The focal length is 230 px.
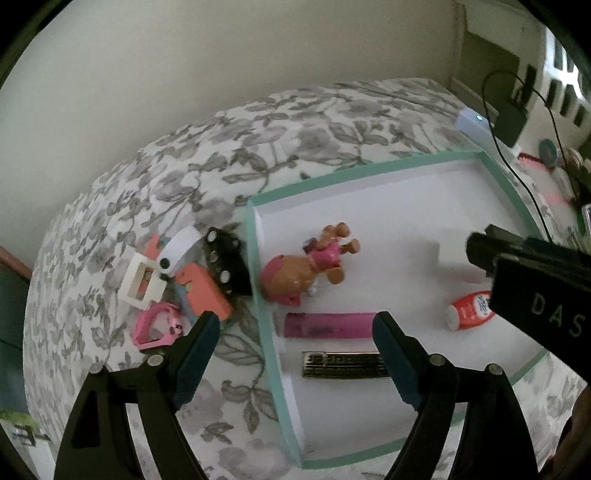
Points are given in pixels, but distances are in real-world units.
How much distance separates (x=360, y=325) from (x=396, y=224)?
0.10 m

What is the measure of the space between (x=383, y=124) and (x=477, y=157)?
13.7cm

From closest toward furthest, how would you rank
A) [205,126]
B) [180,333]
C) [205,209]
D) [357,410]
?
[357,410], [180,333], [205,209], [205,126]

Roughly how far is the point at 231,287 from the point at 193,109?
0.44 metres

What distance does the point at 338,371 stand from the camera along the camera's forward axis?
14.2 centimetres

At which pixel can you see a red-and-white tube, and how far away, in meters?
(471, 310), 0.132 meters

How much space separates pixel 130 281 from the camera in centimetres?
17.8

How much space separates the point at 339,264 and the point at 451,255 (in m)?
0.09

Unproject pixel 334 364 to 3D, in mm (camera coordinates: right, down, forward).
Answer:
(28, 78, 144)

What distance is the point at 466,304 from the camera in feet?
0.45

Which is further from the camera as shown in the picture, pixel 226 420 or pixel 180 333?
pixel 180 333

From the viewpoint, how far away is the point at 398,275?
17.7 cm

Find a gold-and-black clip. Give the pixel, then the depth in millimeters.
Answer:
(344, 366), 143 millimeters

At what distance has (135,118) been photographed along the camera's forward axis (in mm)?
359

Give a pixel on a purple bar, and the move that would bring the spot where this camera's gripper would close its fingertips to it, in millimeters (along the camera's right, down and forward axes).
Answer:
(329, 325), offset (26, 18, 31)

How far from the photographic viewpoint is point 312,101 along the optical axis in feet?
1.07

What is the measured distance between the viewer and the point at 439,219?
0.19m

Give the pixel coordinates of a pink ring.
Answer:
(155, 329)

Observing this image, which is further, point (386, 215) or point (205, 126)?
point (205, 126)

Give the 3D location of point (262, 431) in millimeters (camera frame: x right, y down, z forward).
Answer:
(-27, 146, 143)

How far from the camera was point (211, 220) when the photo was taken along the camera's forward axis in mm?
246
